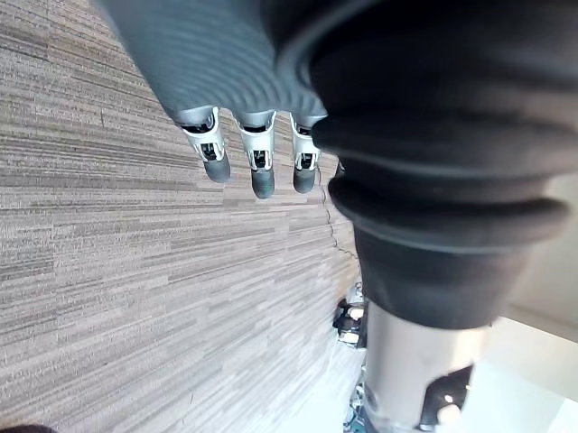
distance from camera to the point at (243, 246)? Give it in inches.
41
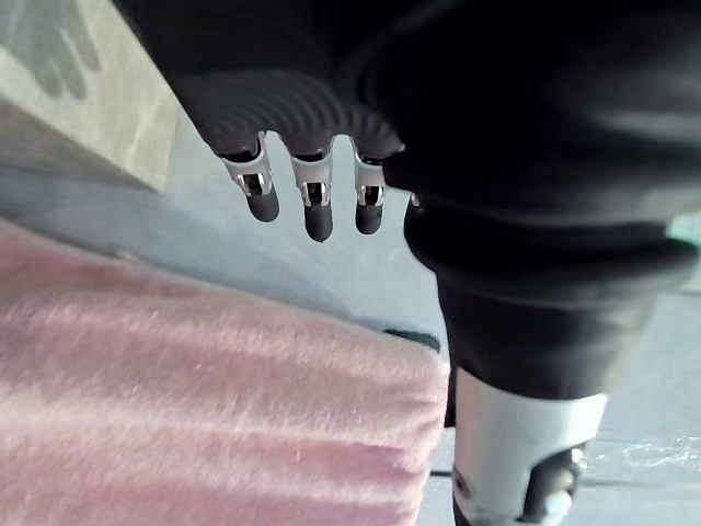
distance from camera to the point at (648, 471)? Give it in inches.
14
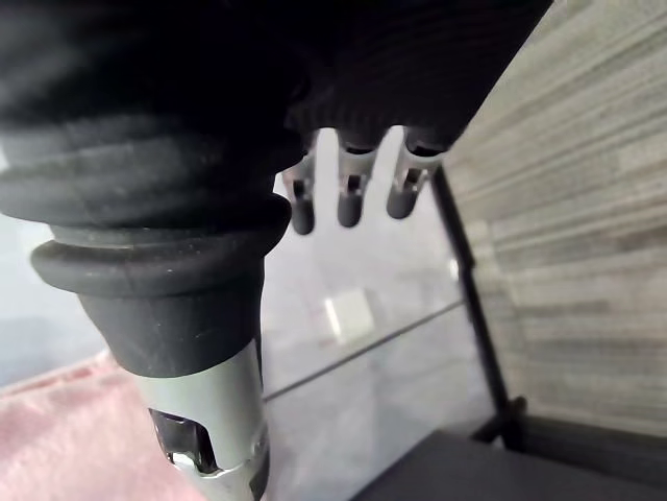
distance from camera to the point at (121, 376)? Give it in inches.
12
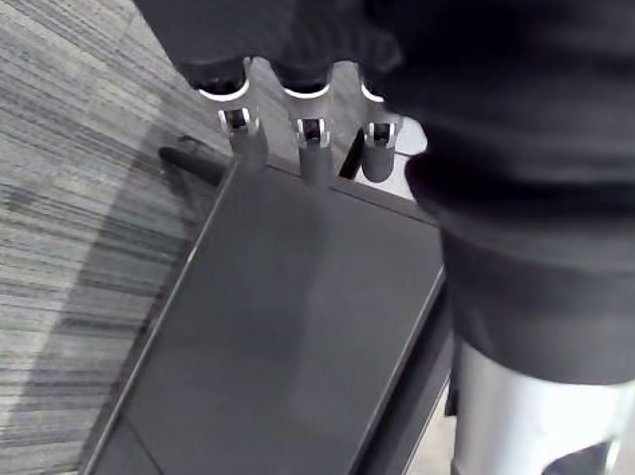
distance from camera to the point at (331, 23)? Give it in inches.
3
